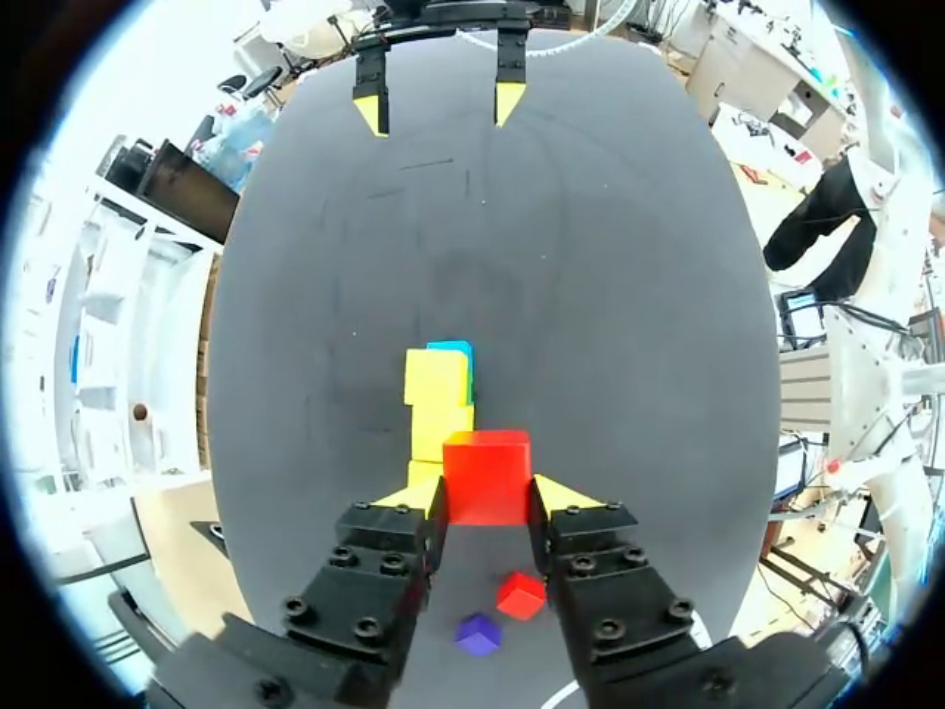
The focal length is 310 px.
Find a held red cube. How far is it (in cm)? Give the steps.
Pixel: (486, 476)
Opposite edges: (443, 477), (532, 477)
Size in the image = 532 − 443 = 89 px
True size ≈ 3.1 cm
Distance = focal length × true size / size in the image = 310 × 3.1 / 89 = 10.8 cm
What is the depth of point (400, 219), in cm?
27.4
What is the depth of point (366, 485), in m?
0.250
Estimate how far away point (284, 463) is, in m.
0.258
